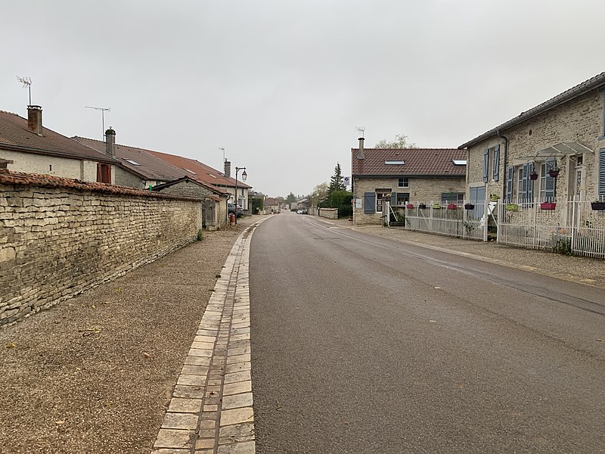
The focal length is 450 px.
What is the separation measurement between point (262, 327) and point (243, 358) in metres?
1.10

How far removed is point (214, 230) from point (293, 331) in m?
21.4

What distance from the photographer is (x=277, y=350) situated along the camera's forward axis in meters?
4.71

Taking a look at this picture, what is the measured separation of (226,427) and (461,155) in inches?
1601

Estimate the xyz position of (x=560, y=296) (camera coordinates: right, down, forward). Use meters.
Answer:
(4.38, 1.17, 7.62)

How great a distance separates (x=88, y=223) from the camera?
24.5 ft

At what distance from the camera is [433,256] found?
1376 centimetres

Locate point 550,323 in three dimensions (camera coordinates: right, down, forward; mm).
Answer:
(3176, 1233, 5746)

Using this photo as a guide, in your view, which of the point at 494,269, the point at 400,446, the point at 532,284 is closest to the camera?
the point at 400,446

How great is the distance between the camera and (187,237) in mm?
17016

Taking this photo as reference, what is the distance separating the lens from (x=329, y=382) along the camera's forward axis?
12.6 feet

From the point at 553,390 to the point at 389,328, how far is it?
2.07m

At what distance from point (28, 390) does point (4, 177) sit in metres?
2.67

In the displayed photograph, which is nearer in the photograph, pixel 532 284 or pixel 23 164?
pixel 532 284

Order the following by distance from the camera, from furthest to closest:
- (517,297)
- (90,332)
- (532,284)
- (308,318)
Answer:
1. (532,284)
2. (517,297)
3. (308,318)
4. (90,332)

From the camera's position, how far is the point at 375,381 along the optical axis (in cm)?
382

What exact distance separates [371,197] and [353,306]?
104 feet

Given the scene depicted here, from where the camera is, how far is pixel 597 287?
8.64 metres

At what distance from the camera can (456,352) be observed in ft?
14.9

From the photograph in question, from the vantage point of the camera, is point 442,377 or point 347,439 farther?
point 442,377

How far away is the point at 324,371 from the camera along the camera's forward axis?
4.08 metres

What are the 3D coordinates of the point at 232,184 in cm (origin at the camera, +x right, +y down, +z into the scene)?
(-1018, -622, 6544)

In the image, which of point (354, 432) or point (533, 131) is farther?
point (533, 131)
